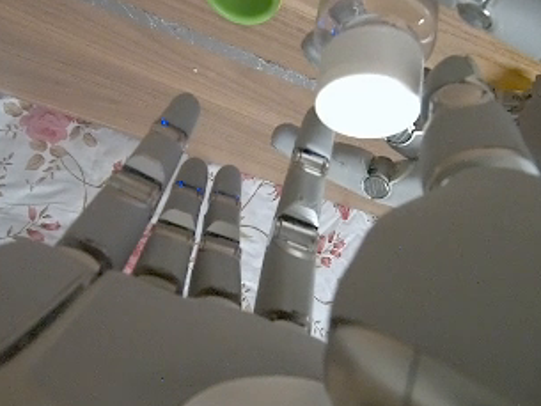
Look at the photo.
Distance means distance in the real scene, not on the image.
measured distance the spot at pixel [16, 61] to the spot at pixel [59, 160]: 14.2 centimetres
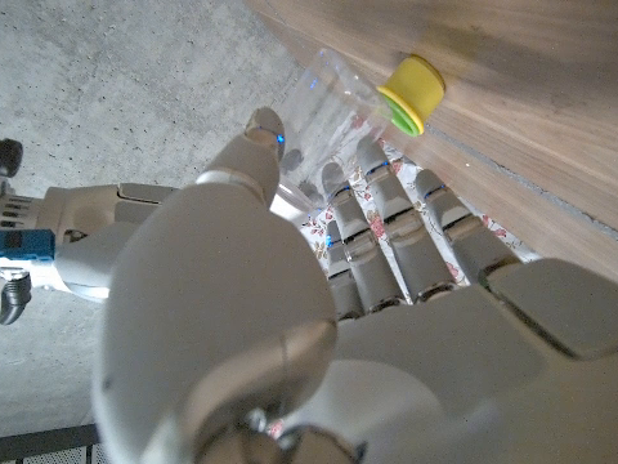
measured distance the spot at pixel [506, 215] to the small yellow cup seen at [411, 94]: 28.8 centimetres
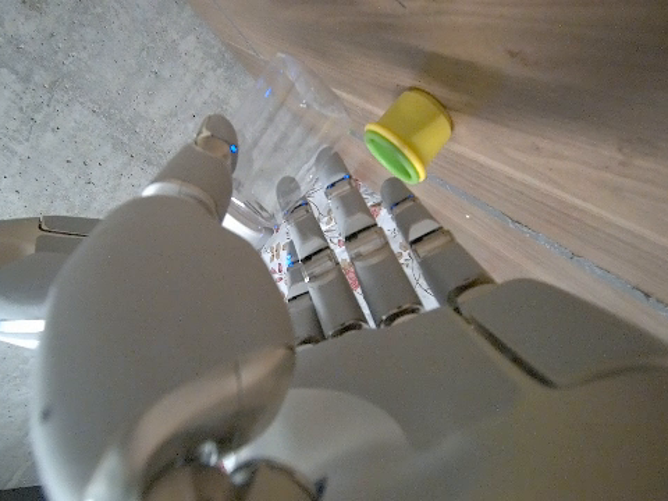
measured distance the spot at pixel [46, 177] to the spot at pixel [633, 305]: 88.6 centimetres
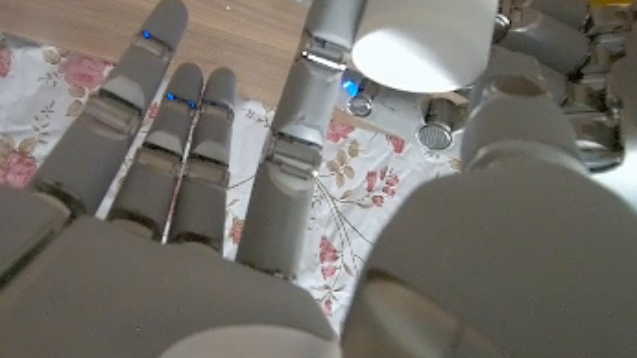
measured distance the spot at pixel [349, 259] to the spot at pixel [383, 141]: 17.5 centimetres
